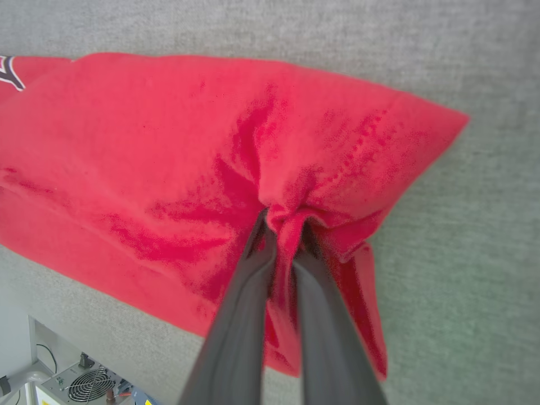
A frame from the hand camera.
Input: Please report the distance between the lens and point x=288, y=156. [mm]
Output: about 99 mm
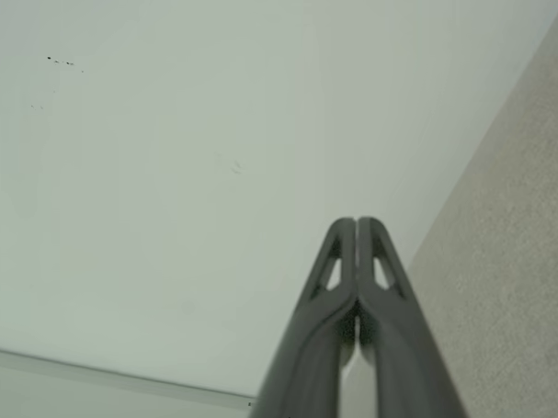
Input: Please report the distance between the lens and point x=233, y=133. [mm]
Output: about 666 mm
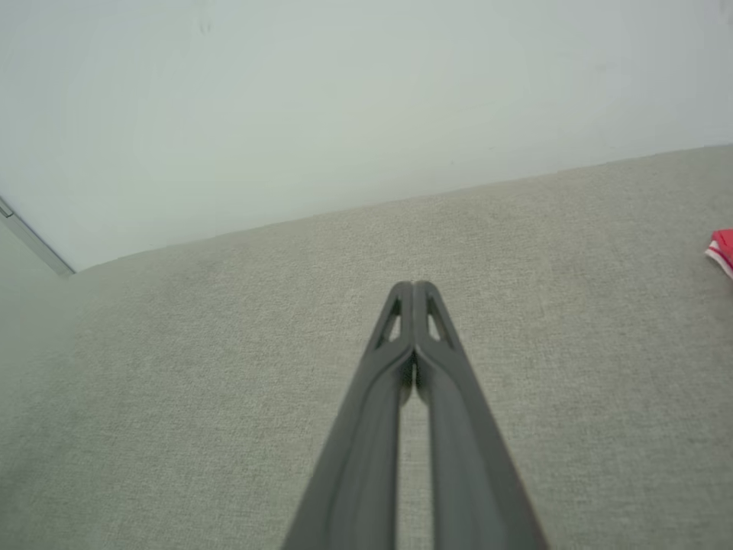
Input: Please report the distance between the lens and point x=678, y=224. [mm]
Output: about 278 mm
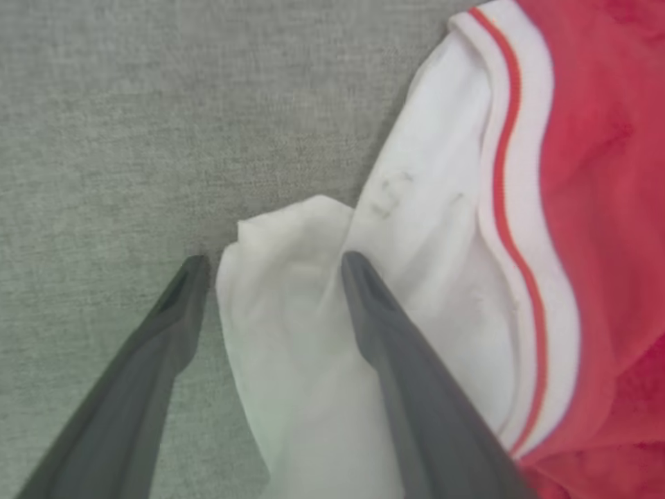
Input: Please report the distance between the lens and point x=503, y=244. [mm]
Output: about 105 mm
